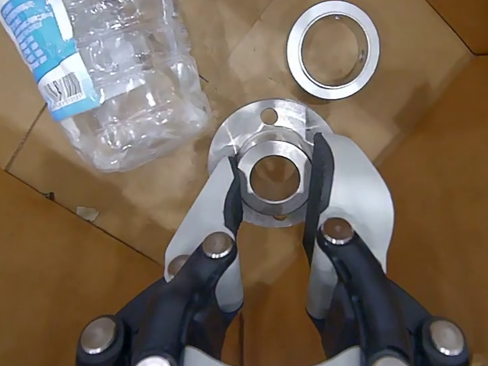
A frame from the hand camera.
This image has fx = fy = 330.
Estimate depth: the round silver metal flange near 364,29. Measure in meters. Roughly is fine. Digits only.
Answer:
0.18
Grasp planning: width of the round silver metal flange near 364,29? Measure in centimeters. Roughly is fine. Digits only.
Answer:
5
